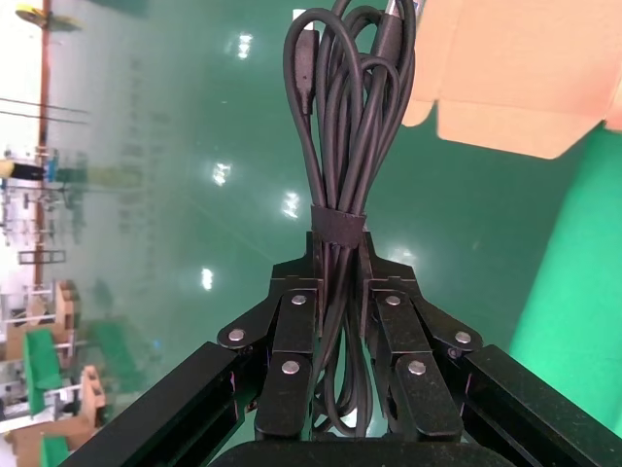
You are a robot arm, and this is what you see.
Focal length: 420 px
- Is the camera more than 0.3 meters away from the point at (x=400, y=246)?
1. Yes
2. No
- 1. Yes
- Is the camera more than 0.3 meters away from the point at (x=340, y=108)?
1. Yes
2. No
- 2. No
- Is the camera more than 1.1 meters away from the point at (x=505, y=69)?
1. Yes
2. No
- 2. No
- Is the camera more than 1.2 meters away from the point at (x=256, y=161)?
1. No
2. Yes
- 1. No
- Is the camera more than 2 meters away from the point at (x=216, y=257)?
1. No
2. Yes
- 1. No
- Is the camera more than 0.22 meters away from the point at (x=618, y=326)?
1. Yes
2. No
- 1. Yes
